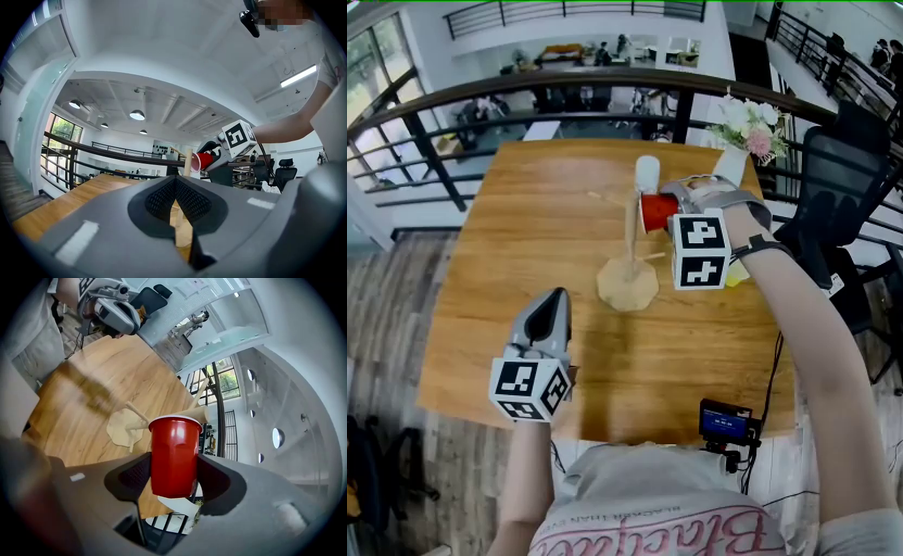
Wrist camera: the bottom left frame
[INFO] pixel column 114, row 458 camera range: 0.255 metres.
[INFO] pixel column 166, row 388 to pixel column 219, row 445 dist: 0.717 metres.
[INFO] pixel column 249, row 400 distance from lens: 3.303 metres.
[INFO] real distance pixel column 249, row 400 to pixel column 167, row 362: 4.301 metres.
[INFO] distant one of pixel column 166, row 388, pixel column 167, row 362: Pixel column 167, row 362.
[INFO] sensor-to-pixel column 219, row 445 distance: 0.708 metres.
[INFO] camera depth of pixel column 223, row 452: 0.659 metres.
[INFO] range pixel column 114, row 458 to pixel column 231, row 434: 7.266 metres.
